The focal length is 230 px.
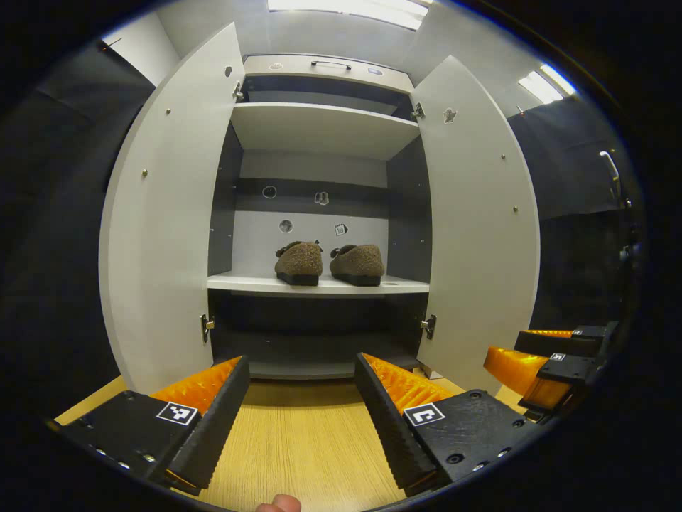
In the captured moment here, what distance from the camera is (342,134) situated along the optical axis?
530 mm

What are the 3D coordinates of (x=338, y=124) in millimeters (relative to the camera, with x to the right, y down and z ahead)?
(6, -375, 483)

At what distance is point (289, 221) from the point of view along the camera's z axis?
0.608m

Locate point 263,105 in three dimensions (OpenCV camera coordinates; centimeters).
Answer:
(-15.9, -38.5, 38.1)

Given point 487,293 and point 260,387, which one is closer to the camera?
point 487,293

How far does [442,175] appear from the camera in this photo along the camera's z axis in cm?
43.6

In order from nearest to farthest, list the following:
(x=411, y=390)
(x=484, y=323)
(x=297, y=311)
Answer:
(x=411, y=390), (x=484, y=323), (x=297, y=311)

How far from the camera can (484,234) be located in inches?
13.71

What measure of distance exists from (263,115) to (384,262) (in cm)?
56.9

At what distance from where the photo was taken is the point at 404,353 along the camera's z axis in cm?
51.7

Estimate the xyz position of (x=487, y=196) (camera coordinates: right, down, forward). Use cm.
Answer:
(26.9, -11.9, 33.6)

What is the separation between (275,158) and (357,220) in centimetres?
31.5

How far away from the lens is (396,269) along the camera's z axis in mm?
630

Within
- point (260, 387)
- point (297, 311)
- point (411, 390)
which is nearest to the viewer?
point (411, 390)

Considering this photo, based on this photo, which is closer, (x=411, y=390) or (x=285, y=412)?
(x=411, y=390)

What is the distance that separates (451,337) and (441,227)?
0.851 ft

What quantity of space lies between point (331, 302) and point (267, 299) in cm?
18.5

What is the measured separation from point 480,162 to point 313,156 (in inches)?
17.99

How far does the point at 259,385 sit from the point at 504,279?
0.593 meters

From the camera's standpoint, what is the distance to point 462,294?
0.387 meters

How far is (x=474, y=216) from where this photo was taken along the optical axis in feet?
1.207

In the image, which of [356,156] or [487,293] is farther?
[356,156]

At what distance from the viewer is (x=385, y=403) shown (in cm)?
9.0
